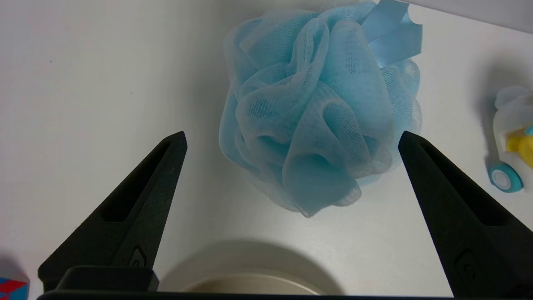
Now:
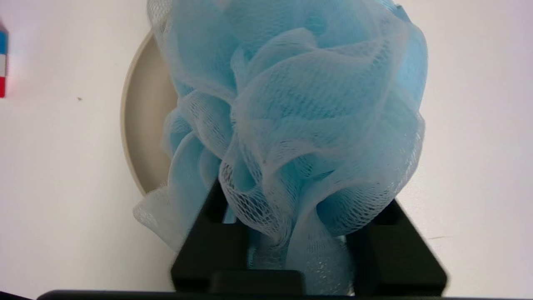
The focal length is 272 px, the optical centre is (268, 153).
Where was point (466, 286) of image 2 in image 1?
out of view
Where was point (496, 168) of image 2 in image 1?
out of view
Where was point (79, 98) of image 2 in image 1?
out of view
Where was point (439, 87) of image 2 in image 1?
out of view
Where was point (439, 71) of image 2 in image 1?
out of view
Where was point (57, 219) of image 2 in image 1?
out of view
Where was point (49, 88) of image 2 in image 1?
out of view
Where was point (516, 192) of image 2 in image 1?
out of view
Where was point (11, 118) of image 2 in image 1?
out of view
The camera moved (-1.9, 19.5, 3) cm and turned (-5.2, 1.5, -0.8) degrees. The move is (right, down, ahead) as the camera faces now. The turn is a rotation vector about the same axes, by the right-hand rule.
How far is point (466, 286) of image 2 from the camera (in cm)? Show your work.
In image 1: out of view, so can't triangulate
Depth ≈ 25.5 cm
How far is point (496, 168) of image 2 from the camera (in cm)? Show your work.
In image 1: out of view, so can't triangulate
Depth ≈ 24.6 cm
